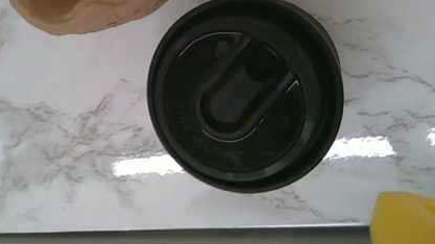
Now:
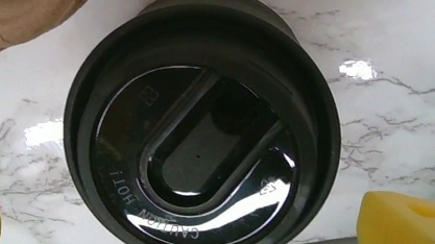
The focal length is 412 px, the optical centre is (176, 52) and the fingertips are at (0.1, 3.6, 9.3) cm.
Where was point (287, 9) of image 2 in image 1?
[324, 16]
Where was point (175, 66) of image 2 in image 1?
[223, 32]
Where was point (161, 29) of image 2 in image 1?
[217, 11]
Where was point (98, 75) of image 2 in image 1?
[173, 43]
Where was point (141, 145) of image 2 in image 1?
[197, 86]
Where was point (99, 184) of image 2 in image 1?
[168, 113]
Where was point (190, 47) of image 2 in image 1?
[233, 18]
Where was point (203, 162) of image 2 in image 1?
[238, 99]
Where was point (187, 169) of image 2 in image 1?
[226, 104]
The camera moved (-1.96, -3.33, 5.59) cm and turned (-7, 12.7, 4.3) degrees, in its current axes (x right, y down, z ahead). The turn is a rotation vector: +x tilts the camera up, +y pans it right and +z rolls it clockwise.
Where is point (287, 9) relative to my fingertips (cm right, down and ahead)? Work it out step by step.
Match in image 1: (324, 16)
Lens distortion: small
Without the rotation = (324, 16) rotated by (7, -12.7, -4.3) degrees = (224, -40)
Parallax in x = 224 - 287 = -63 px
Pixels from centre = 224 - 176 = 48 px
Depth = (focal length × move right - pixels from centre × move ahead) / parallax = (412 × (-1.96) - 48 × 5.59) / (-63) = (-807.52 - 268.32) / (-63) = -1075.84 / (-63) = 17.1 cm
Right of the camera = (x - centre x) × depth / focal length = (287 - 176) × 17.1 / 412 = 4.6 cm
Down from the camera = (y - centre y) × depth / focal length = (9 - 52) × 17.1 / 412 = -1.8 cm
From the fingertips = (right, down, depth) - fingertips = (4.6, -1.8, 17.1) - (0.1, 3.6, 9.3) = (4.5, -5.4, 7.8) cm
Between the fingers? no
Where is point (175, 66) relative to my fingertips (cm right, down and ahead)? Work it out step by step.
Match in image 1: (223, 32)
Lens distortion: small
Without the rotation = (223, 32) rotated by (7, -12.7, -4.3) degrees = (128, -19)
Parallax in y = -19 - 66 = -85 px
Pixels from centre = -19 - 52 = -71 px
Depth = (focal length × move down - pixels from centre × move ahead) / parallax = (412 × (-3.33) - (-71) × 5.59) / (-85) = (-1371.96 - (-396.89)) / (-85) = -975.07 / (-85) = 11.5 cm
Right of the camera = (x - centre x) × depth / focal length = (175 - 176) × 11.5 / 412 = 0.0 cm
Down from the camera = (y - centre y) × depth / focal length = (66 - 52) × 11.5 / 412 = 0.4 cm
From the fingertips = (right, down, depth) - fingertips = (0.0, 0.4, 11.5) - (0.1, 3.6, 9.3) = (-0.1, -3.2, 2.2) cm
Between the fingers? no
